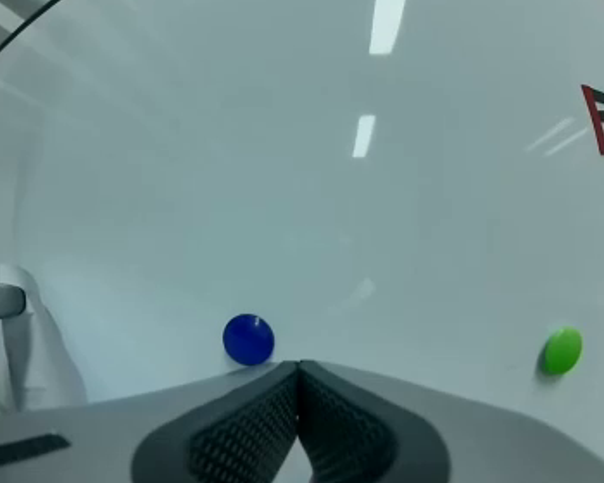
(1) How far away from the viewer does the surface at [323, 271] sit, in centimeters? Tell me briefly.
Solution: Measured from the camera, the surface at [323, 271] is 13.6 cm away.
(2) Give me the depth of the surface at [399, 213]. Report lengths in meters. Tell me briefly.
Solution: In camera coordinates, the surface at [399, 213] has a depth of 0.133 m.
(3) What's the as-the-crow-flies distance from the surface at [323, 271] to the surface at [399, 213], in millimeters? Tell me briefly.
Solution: Straight-line distance, the surface at [323, 271] to the surface at [399, 213]: 51 mm.
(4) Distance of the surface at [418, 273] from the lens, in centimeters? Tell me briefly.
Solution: The camera is separated from the surface at [418, 273] by 13.0 cm.
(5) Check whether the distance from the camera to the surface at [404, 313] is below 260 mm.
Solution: yes
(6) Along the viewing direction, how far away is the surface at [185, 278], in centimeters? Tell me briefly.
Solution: The z-distance from the camera to the surface at [185, 278] is 14.5 cm.
